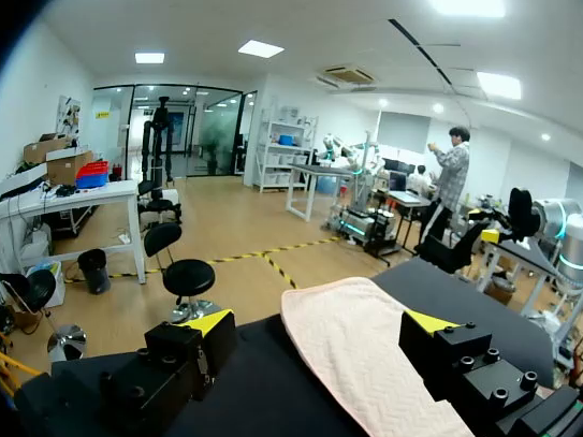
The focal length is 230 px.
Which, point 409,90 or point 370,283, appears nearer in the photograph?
point 370,283

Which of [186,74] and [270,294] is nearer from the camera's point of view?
[270,294]

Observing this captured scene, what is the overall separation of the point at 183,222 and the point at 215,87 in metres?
2.889

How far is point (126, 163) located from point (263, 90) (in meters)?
2.764

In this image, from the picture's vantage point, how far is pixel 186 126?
379.4 cm

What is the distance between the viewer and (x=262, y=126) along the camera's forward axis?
3643 mm

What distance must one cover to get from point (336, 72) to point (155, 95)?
10.716 feet

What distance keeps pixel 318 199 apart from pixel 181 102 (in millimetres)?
3230

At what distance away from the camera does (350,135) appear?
14.317 feet

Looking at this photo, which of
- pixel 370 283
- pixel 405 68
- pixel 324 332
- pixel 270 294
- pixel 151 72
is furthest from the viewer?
pixel 151 72

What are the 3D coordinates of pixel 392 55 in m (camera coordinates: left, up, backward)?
(-1.177, 2.055, -2.080)

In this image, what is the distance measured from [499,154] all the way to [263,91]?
439.2 centimetres

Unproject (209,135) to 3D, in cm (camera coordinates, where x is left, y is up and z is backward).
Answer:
(162.7, 161.9, -407.6)

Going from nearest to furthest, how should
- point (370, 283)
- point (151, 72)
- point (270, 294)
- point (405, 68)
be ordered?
1. point (370, 283)
2. point (270, 294)
3. point (405, 68)
4. point (151, 72)

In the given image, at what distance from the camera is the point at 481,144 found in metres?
2.989

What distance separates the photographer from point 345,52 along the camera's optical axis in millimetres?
2307

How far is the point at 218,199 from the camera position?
10.692 feet

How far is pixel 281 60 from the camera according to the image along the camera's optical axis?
2830 mm

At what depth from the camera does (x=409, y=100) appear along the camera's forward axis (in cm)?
320.0

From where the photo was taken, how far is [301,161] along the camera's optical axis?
4.037 meters

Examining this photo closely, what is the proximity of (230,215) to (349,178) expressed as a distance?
1.709 m

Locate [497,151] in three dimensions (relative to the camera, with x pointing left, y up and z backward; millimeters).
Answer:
(-3700, 1290, -2740)

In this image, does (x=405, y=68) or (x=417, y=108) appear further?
(x=417, y=108)
